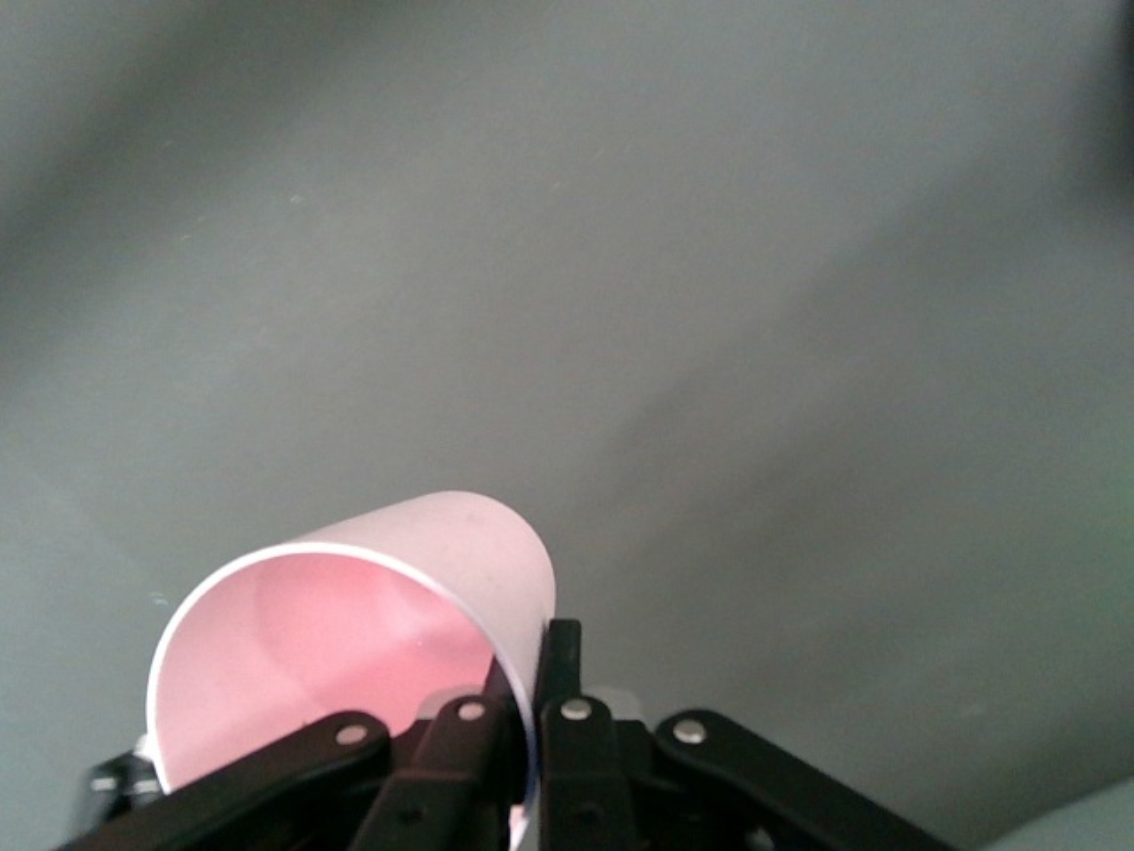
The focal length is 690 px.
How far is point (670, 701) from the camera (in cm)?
70.1
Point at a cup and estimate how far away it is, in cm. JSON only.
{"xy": [383, 616], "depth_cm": 20.5}
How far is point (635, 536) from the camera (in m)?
0.64
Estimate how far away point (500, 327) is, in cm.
57.6
